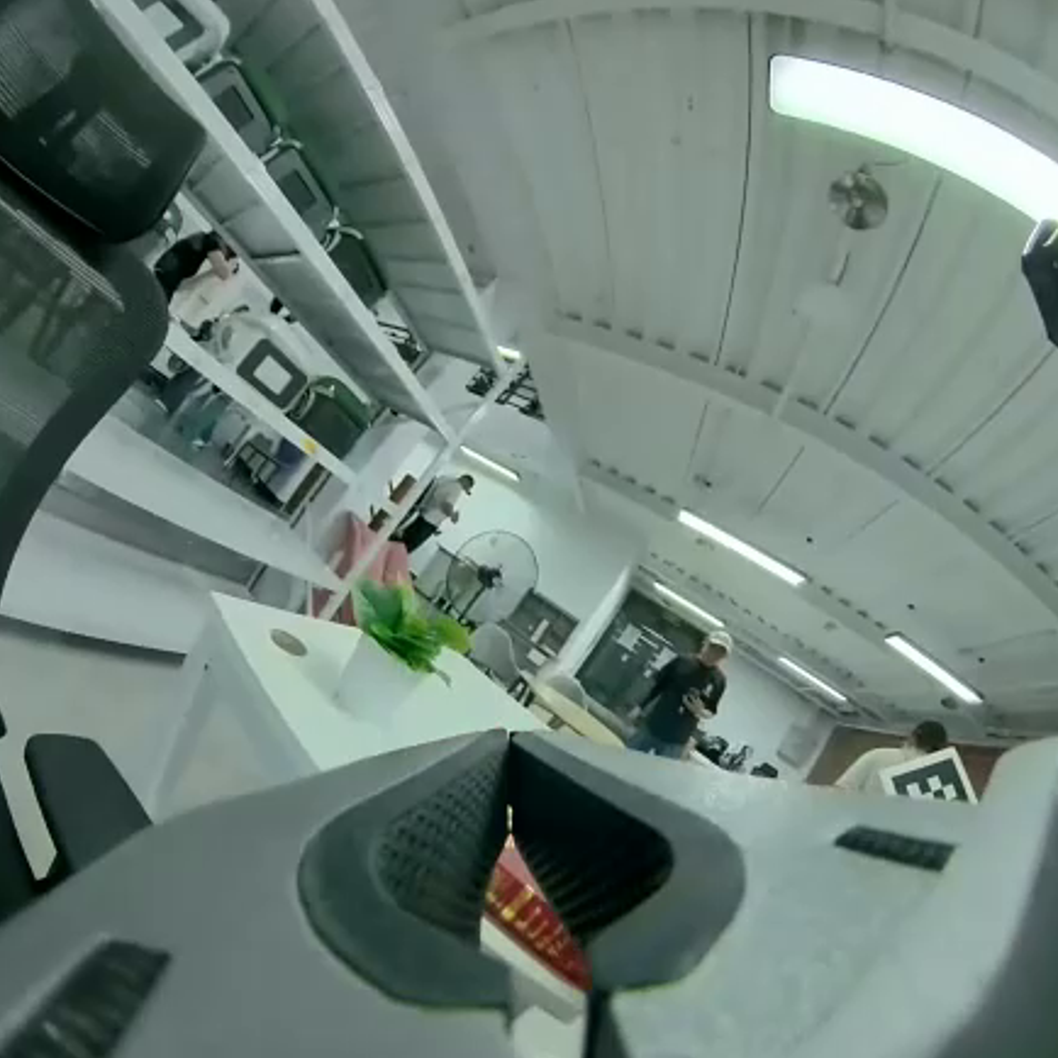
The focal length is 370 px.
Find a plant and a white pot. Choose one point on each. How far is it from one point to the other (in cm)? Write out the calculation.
Plant: at (388, 615), depth ≈ 43.1 cm
White pot: at (379, 683), depth ≈ 41.4 cm
Gap across the image ≈ 8.2 cm
Depth gap = 43.1 - 41.4 = 1.7 cm
Distance = sqrt(gap across the image^2 + depth gap^2) = sqrt(8.2^2 + 1.7^2) = 8.4 cm
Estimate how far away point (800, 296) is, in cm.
120.9
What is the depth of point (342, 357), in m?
1.483
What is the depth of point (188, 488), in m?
1.067
